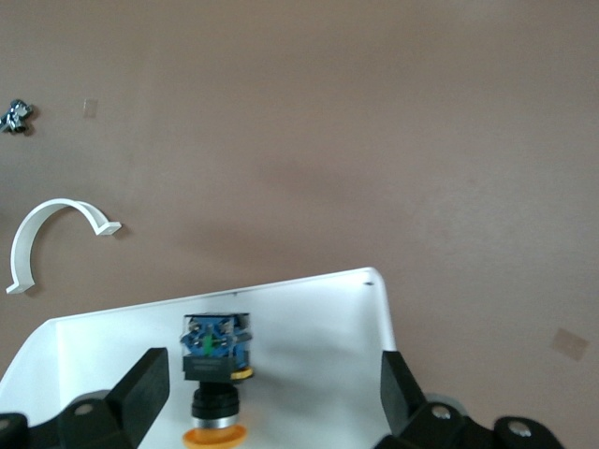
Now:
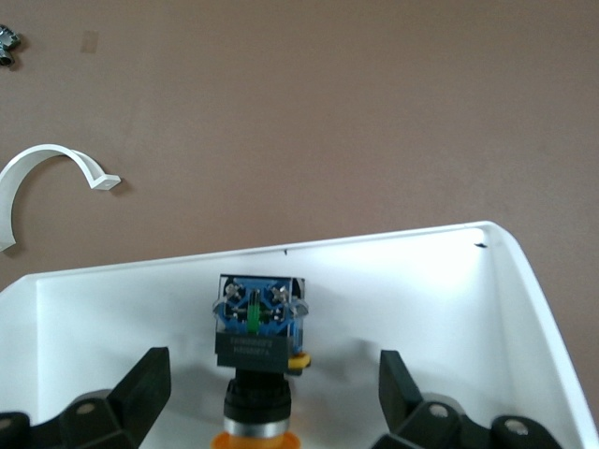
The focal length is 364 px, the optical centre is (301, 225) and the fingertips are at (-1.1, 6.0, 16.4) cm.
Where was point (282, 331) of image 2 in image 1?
[226, 353]
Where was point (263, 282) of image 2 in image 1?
[213, 319]
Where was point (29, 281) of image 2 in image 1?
[51, 324]
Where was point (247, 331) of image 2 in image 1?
[204, 354]
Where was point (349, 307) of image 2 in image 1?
[281, 331]
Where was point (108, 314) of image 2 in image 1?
[110, 347]
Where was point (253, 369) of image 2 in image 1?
[209, 380]
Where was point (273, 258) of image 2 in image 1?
[227, 299]
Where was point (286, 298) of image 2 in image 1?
[230, 330]
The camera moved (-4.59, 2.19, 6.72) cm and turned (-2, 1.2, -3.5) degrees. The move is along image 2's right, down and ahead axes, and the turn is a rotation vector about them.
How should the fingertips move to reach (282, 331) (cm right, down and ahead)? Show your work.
In image 1: (226, 353)
Lens distortion: small
Without the rotation = (226, 353) rotated by (2, -1.2, 3.5) degrees = (212, 334)
Parallax in x = 212 − 282 = -70 px
Pixels from centre = 212 − 301 = -89 px
Depth = (focal length × move right − pixels from centre × move ahead) / parallax = (364 × (-4.59) − (-89) × 6.72) / (-70) = (-1670.76 − (-598.08)) / (-70) = -1072.68 / (-70) = 15.3 cm
Right of the camera = (x − centre x) × depth / focal length = (282 − 301) × 15.3 / 364 = -0.8 cm
Down from the camera = (y − centre y) × depth / focal length = (331 − 225) × 15.3 / 364 = 4.5 cm
From the fingertips = (right, down, depth) − fingertips = (-0.8, 4.5, 15.3) − (-1.1, 6.0, 16.4) = (0.3, -1.5, -1.1) cm
Is that point where the fingertips would close? maybe
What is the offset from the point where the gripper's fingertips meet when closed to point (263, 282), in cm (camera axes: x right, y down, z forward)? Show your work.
In image 1: (213, 319)
Lens distortion: small
Without the rotation = (213, 319) rotated by (2, -1.2, 3.5) degrees = (200, 300)
Parallax in x = 200 − 263 = -63 px
Pixels from centre = 200 − 301 = -101 px
Depth = (focal length × move right − pixels from centre × move ahead) / parallax = (364 × (-4.59) − (-101) × 6.72) / (-63) = (-1670.76 − (-678.72)) / (-63) = -992.04 / (-63) = 15.7 cm
Right of the camera = (x − centre x) × depth / focal length = (263 − 301) × 15.7 / 364 = -1.6 cm
Down from the camera = (y − centre y) × depth / focal length = (282 − 225) × 15.7 / 364 = 2.5 cm
From the fingertips = (right, down, depth) − fingertips = (-1.6, 2.5, 15.7) − (-1.1, 6.0, 16.4) = (-0.5, -3.5, -0.7) cm
Is that point where the fingertips would close? no
